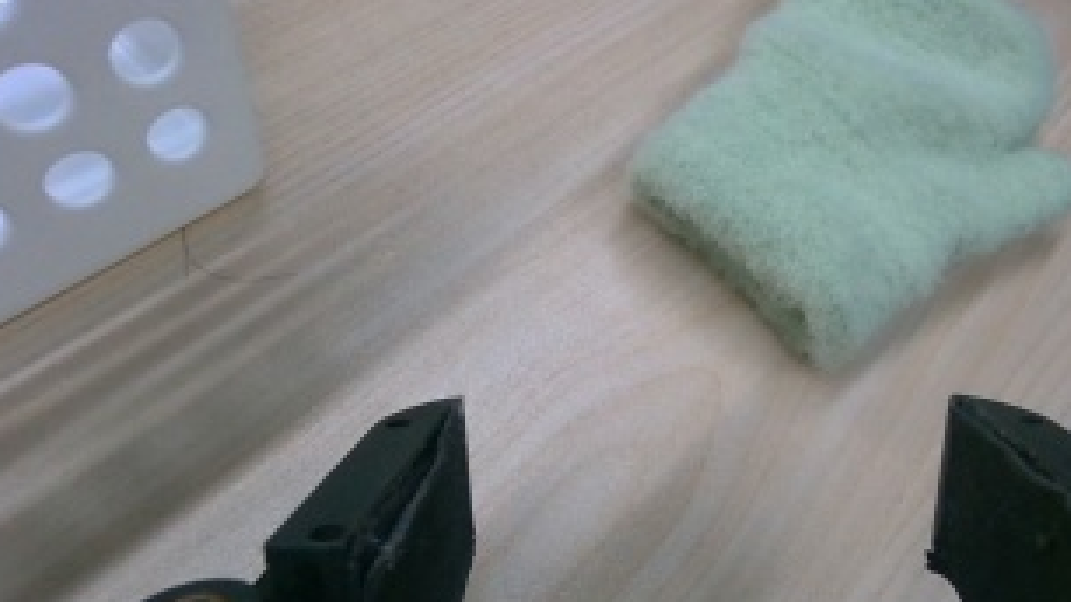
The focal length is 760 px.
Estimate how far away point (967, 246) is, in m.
0.160
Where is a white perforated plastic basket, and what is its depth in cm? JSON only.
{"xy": [82, 141], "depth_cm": 10.4}
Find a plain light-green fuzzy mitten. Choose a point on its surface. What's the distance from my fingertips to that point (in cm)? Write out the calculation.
Where the fingertips would meet: pixel (712, 442), depth ≈ 11.4 cm
Plain light-green fuzzy mitten: pixel (845, 169), depth ≈ 15.5 cm
Ahead = object depth - fingertip depth = 15.5 - 11.4 = 4.1 cm
Right of the fingertips ≈ 3.1 cm
Down from the fingertips ≈ -5.3 cm
Straight-line distance = sqrt(ahead^2 + right^2 + down^2) = sqrt(4.1^2 + 3.1^2 + (-5.3)^2) = 7.4 cm
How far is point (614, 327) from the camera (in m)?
0.144
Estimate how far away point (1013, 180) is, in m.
0.169
